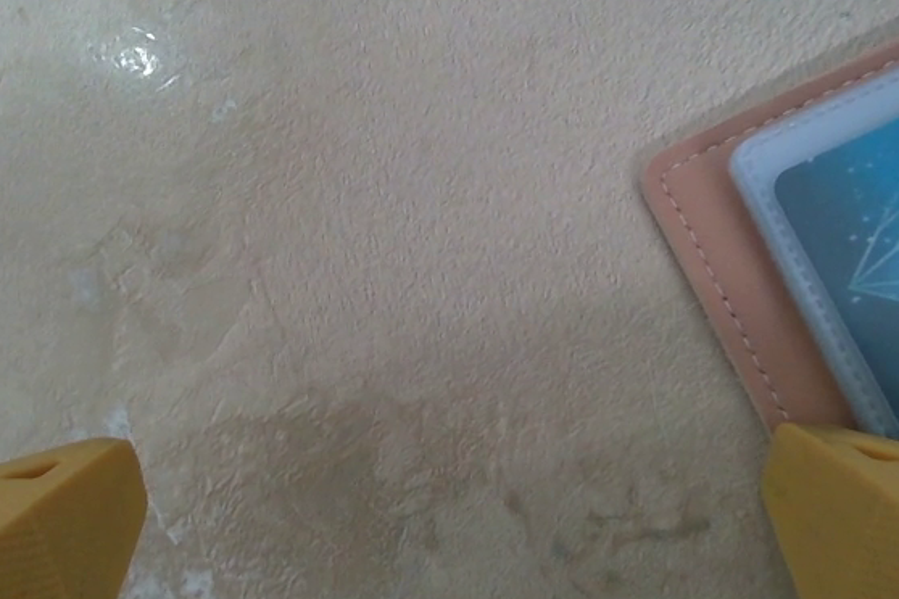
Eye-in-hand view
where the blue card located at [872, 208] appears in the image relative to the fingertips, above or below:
above
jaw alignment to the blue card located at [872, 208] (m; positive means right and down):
(0.060, -0.036)
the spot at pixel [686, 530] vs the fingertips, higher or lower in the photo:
lower
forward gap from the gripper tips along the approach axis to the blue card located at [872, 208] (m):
0.011
